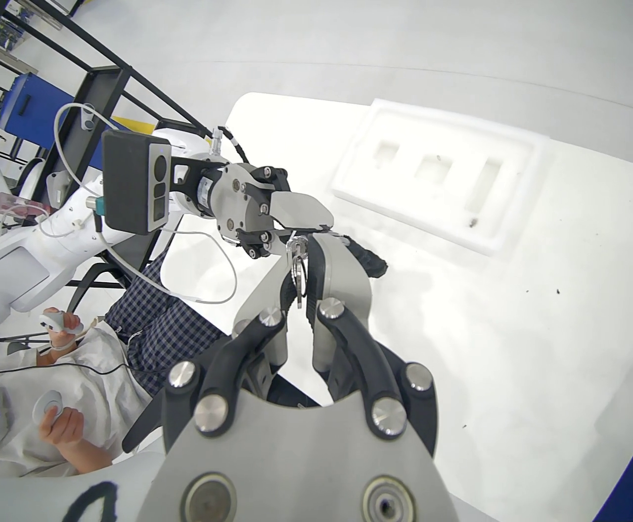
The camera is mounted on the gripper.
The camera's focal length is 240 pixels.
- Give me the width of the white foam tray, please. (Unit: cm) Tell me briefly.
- My estimate is 21.4 centimeters.
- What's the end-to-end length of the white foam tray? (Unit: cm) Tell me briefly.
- I'd guess 31.4 centimeters.
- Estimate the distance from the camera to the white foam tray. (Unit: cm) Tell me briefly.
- About 39.7 centimeters.
